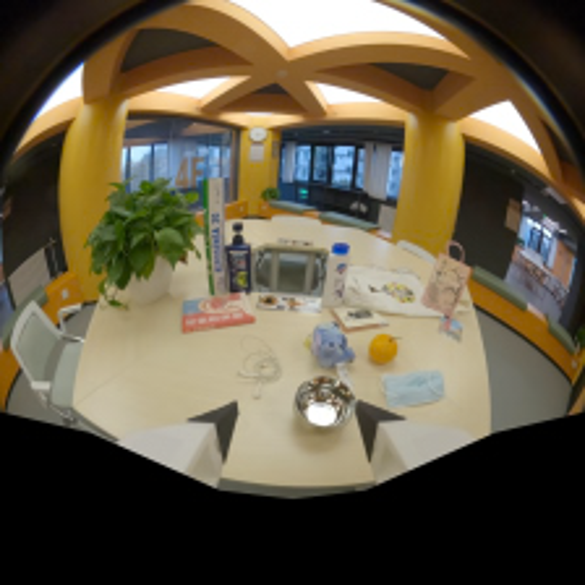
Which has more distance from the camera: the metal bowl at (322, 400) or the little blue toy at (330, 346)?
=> The little blue toy
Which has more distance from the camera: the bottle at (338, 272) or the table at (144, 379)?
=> The bottle
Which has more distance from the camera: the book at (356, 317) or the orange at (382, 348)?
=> The book
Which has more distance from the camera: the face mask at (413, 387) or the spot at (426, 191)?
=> The spot at (426, 191)
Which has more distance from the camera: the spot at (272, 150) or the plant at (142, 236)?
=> The spot at (272, 150)
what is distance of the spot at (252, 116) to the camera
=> 357.1 cm
